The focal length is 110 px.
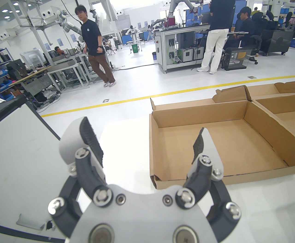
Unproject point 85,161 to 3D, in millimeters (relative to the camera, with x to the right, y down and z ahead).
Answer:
(-41, 27, 76)

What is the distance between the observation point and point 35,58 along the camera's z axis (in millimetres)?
2901

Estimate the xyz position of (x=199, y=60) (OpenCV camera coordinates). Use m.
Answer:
(1.439, -1.592, 2.745)

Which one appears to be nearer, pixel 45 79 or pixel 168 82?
pixel 168 82

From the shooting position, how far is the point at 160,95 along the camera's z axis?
2.078m

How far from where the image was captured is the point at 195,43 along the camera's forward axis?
3.027m

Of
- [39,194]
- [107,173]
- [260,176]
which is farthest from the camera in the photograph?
[39,194]

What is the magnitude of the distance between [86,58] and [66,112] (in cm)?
201.7

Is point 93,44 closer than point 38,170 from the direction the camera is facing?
No

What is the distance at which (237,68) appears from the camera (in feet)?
8.045

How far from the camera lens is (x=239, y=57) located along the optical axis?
2.361 m

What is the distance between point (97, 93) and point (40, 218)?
8.969 ft

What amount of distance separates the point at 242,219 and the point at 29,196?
569mm

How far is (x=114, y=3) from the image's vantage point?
4851 millimetres

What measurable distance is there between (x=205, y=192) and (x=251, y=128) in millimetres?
390

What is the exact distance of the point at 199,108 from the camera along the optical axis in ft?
1.175

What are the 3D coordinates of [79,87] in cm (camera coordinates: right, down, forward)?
(-193.5, -104.2, 321.7)

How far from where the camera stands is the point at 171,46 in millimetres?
2621

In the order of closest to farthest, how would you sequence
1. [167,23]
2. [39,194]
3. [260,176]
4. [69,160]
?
[69,160], [260,176], [39,194], [167,23]

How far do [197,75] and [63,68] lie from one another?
3509 mm

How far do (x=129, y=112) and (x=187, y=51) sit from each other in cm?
218.4

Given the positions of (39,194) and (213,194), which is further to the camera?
(39,194)

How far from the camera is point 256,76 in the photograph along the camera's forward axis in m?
2.058
